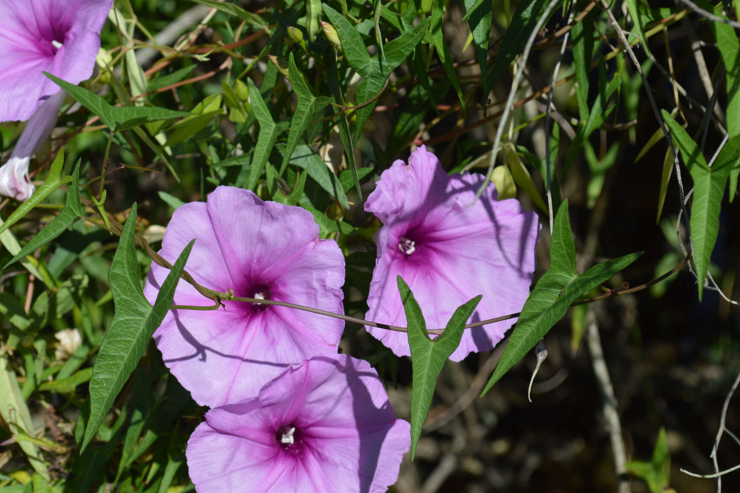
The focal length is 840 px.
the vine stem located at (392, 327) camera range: 29 cm
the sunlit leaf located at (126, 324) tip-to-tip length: 8 cm
